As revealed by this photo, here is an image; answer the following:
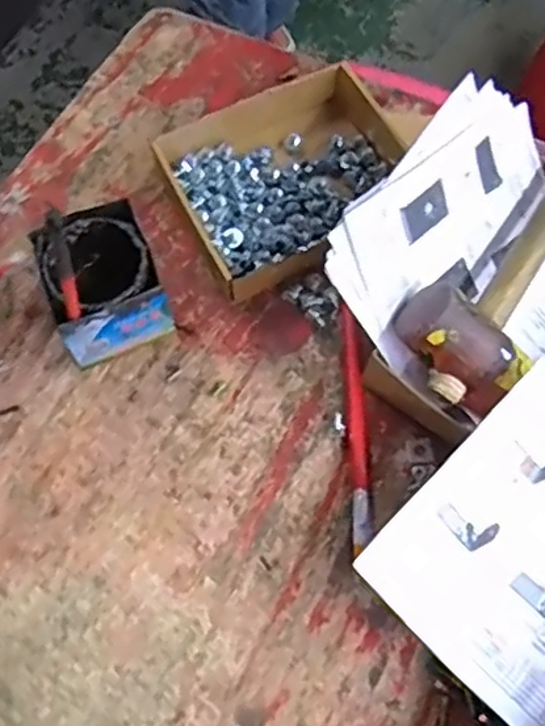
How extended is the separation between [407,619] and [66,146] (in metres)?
0.55

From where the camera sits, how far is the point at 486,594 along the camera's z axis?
534mm

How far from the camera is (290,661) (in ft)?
1.92

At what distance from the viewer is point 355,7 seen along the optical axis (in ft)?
5.60

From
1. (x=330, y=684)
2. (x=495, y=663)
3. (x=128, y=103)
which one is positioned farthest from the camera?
(x=128, y=103)

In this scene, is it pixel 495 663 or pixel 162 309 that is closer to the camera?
pixel 495 663

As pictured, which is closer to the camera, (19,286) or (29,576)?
(29,576)

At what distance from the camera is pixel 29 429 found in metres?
0.64

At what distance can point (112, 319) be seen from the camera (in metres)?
0.59

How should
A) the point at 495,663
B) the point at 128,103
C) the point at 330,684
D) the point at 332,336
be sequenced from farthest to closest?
the point at 128,103
the point at 332,336
the point at 330,684
the point at 495,663

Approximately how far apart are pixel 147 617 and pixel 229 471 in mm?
129

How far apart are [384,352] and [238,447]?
14.9cm

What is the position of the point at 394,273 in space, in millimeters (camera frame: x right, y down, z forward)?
(97, -72, 587)

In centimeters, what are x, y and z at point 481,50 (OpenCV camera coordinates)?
(47.5, -71.0, 163.2)

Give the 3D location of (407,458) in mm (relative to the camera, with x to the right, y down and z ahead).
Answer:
(114, 80, 637)

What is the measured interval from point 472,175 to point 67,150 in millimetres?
408

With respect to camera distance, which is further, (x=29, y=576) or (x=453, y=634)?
(x=29, y=576)

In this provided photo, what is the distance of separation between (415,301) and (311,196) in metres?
0.18

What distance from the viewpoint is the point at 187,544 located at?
61.3cm

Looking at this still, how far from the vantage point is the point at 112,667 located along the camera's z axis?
1.901 feet

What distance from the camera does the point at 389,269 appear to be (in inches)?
22.87

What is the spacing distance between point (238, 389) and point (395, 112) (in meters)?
0.34

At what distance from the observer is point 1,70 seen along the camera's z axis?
64.65 inches
